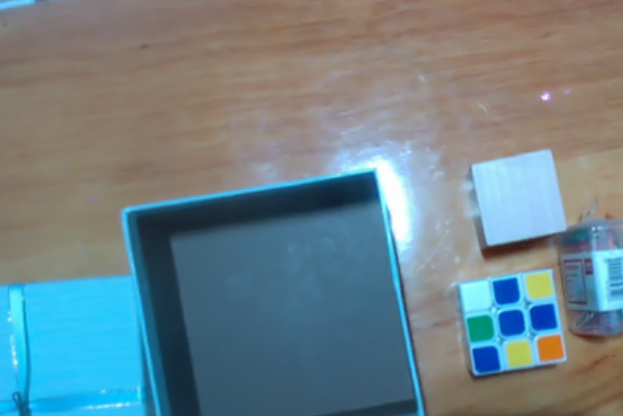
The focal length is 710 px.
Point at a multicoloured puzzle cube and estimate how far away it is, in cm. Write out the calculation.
Pixel: (510, 311)
Endpoints: (464, 330), (559, 314)
Span in the image = sqrt((559 - 464)^2 + (330 - 314)^2) = 96 px
Physical span: about 5.5 cm
Distance = focal length * physical span / span in the image = 710 * 5.5 / 96 = 40.7 cm
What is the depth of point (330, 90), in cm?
47.0
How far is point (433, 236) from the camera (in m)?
0.469
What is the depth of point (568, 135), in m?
0.469
